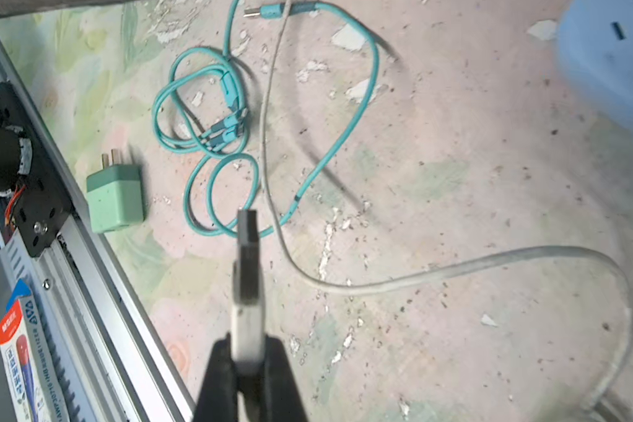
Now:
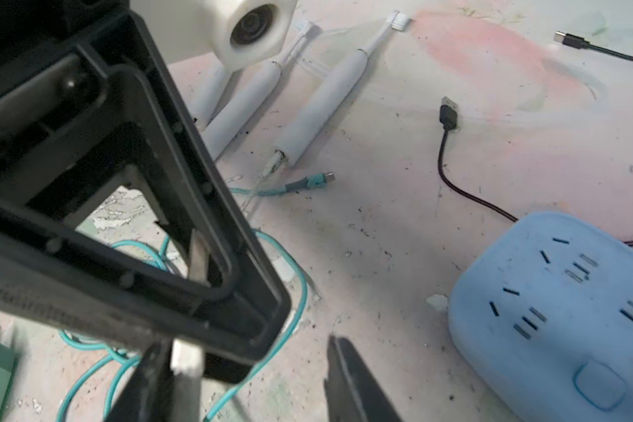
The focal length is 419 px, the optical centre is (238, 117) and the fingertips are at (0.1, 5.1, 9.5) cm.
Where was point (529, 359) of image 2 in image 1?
out of view
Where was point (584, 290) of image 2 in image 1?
out of view
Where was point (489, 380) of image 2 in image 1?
[604, 109]
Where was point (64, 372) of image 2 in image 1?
[178, 172]
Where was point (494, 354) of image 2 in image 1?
[612, 85]
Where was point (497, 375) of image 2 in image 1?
[614, 105]
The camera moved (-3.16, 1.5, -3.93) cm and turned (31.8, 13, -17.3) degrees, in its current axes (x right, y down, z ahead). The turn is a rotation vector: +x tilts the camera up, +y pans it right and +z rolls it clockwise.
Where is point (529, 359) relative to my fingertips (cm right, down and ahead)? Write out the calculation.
Same point in image 1: out of view, so can't triangulate
Depth by eye ≈ 20.0 cm
Right of the camera ≈ 14.0 cm
Down from the camera ≈ 10.7 cm
Offset = (right, down, depth) − fingertips = (14.0, 10.7, 20.0) − (0.1, 5.1, 9.5) = (13.9, 5.6, 10.5) cm
If I closed now, would that point be between the fingertips? no
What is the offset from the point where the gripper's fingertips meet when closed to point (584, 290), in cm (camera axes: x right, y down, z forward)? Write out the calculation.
Same point in image 1: out of view, so can't triangulate
Depth by eye ≈ 21.4 cm
Right of the camera ≈ 17.8 cm
Down from the camera ≈ 8.2 cm
Offset = (right, down, depth) − fingertips = (17.8, 8.2, 21.4) − (0.1, 5.1, 9.5) = (17.7, 3.1, 11.9) cm
If I closed now, would that point be between the fingertips? no
